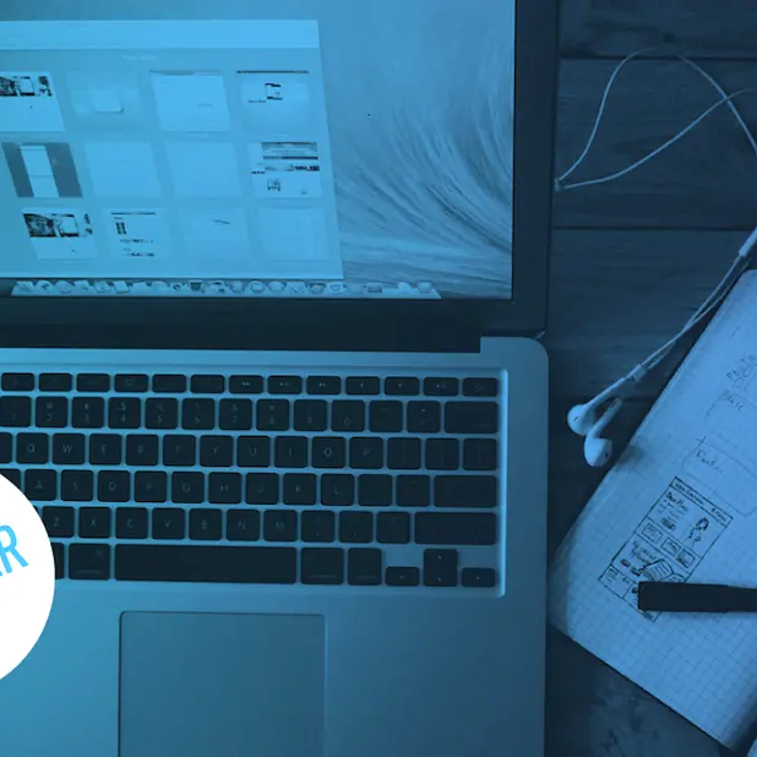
Query: width of the tangled white cable at column 611, row 396? In cm, please.
Result: My estimate is 10.3 centimeters.
Query: Where along the depth axis is the grid paper page at column 749, row 497, counting from the camera? In cm, please.
Result: 59.8 centimeters, roughly.
Query: Please report the distance between the lens and the laptop keyboard. In cm, please.
Result: The laptop keyboard sits about 58.0 centimeters away.
